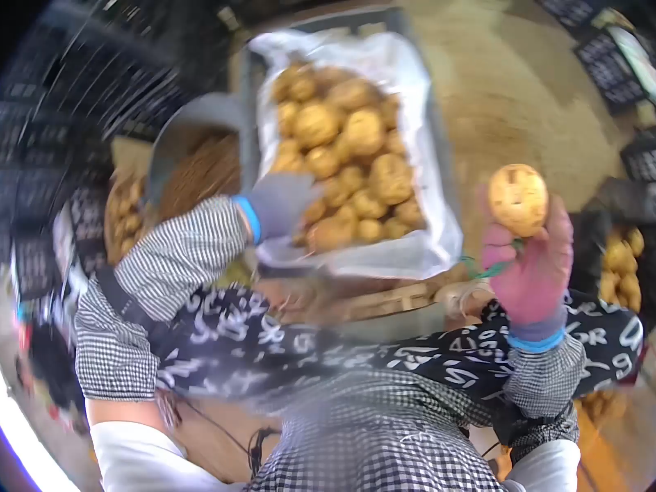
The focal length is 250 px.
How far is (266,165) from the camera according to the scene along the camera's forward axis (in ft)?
1.423

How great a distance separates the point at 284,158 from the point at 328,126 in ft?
0.325

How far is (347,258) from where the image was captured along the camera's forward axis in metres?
0.364

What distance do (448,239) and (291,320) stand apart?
595mm

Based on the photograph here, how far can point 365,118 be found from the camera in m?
0.416

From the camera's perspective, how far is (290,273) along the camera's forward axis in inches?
15.68

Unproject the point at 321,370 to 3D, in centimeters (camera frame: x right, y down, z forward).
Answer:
(-1.2, 18.4, 34.3)

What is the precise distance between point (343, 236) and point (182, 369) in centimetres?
35.4

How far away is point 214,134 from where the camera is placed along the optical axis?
65.6cm

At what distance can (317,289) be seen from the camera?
70.1 centimetres

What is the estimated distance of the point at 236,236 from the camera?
261 millimetres

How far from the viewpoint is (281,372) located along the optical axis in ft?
1.073

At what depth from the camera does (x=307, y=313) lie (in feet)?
2.450

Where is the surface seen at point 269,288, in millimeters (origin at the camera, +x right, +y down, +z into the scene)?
(-137, 96, 570)

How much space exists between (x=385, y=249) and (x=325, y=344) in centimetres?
19.6

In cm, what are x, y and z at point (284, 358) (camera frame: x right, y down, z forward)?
(-6.7, 16.7, 34.8)

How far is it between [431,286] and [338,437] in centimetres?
51.6
